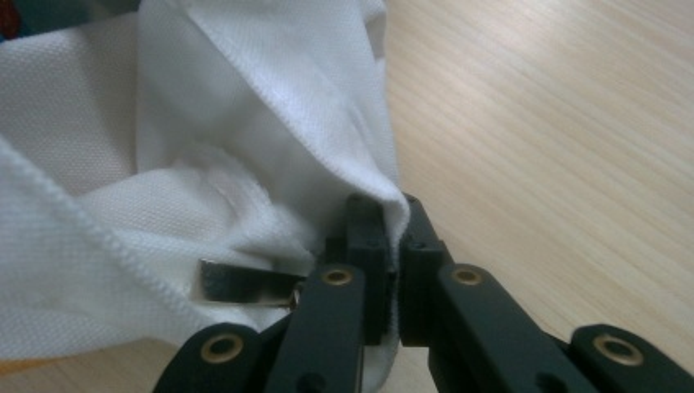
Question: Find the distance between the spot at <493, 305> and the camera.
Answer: Maybe 6.3 cm.

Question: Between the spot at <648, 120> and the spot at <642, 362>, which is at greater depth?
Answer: The spot at <648, 120> is further away.

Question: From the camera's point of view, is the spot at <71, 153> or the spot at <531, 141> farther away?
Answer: The spot at <531, 141> is the more distant one.

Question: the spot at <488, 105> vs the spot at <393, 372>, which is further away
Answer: The spot at <488, 105>.

